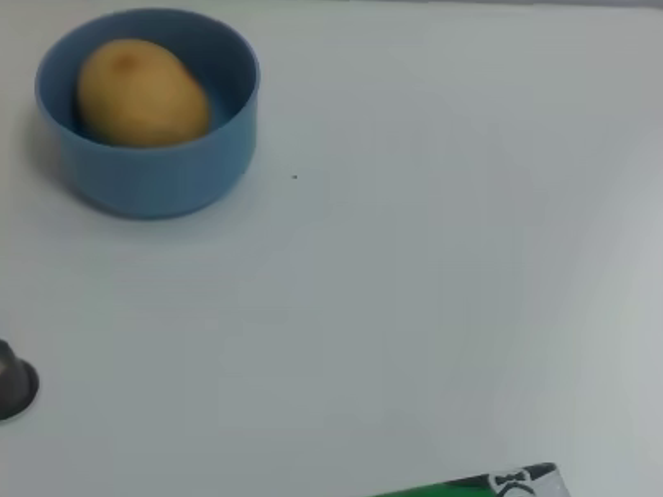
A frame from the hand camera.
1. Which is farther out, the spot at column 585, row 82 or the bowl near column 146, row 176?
the spot at column 585, row 82
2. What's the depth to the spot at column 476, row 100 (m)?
0.596 m
